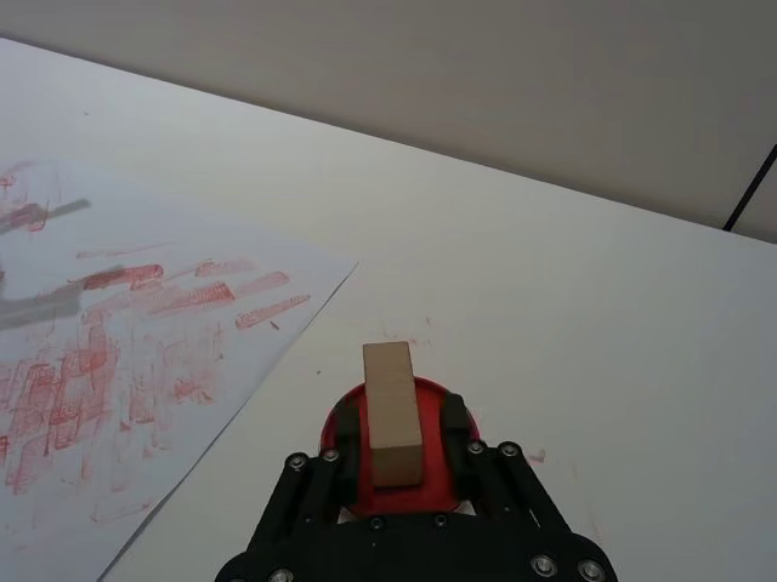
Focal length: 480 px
Question: In this image, is the stamp narrower than 3.7 cm? Reply YES or NO.
Answer: YES

Question: Along whichever side is longest, how long is the stamp (centimetres)? Leave out the unit.
Answer: 4.8

Question: The stamp is how far from the camera (centimetres)? Leave out the unit.
Answer: 15.5

Question: If I drew a straight line from the desk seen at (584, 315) to the stamp seen at (392, 411), how long would it be (centimetres)? Leave out the unit.
Answer: 14.7

